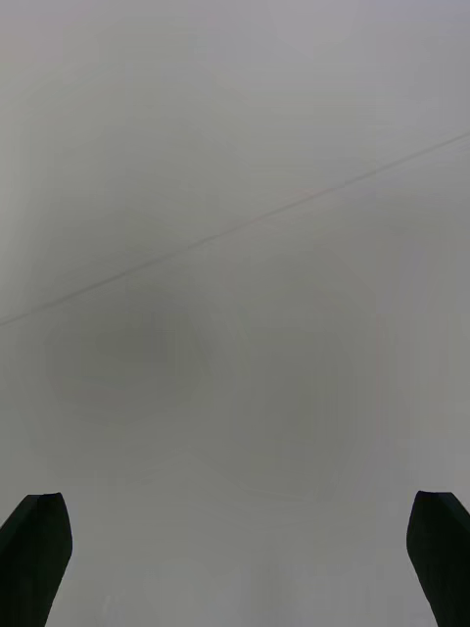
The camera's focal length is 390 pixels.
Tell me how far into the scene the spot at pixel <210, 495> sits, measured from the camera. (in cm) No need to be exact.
~23 cm
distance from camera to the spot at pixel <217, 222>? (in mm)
~278 mm
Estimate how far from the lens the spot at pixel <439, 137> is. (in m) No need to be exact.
~0.27 m
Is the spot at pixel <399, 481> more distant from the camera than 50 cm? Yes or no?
No
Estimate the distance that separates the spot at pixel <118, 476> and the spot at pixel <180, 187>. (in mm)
~207 mm
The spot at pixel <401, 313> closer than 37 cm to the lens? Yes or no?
Yes
